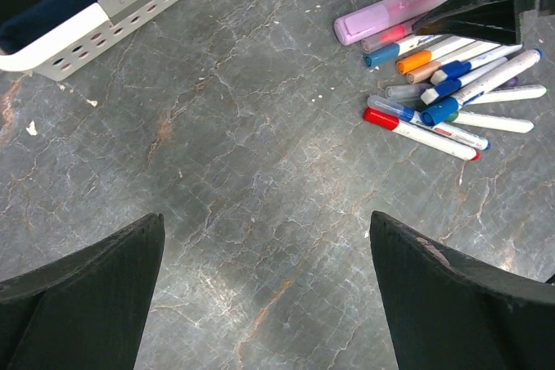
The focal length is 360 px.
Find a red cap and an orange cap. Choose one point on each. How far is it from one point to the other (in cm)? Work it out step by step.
Red cap: at (385, 120), depth ≈ 31.3 cm
Orange cap: at (410, 63), depth ≈ 31.4 cm
Offset across the image ≈ 5.6 cm
Depth offset = 31.4 - 31.3 = 0.1 cm
Distance = √(offset across the image² + depth offset²) = √(5.6² + 0.1²) = 5.6 cm
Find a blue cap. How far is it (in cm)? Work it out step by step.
Position in the image: (439, 111)
Edge pixels: (421, 121), (456, 103)
Apparent size = √((456 - 421)² + (121 - 103)²) = 39 px
Real size ≈ 3.3 cm
Depth = focal length × real size / apparent size = 360 × 3.3 / 39 = 30.5 cm
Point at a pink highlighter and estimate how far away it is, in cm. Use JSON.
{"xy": [417, 1], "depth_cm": 31.1}
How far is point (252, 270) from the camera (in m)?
0.305
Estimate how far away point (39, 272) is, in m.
0.086
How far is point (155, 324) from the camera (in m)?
0.290
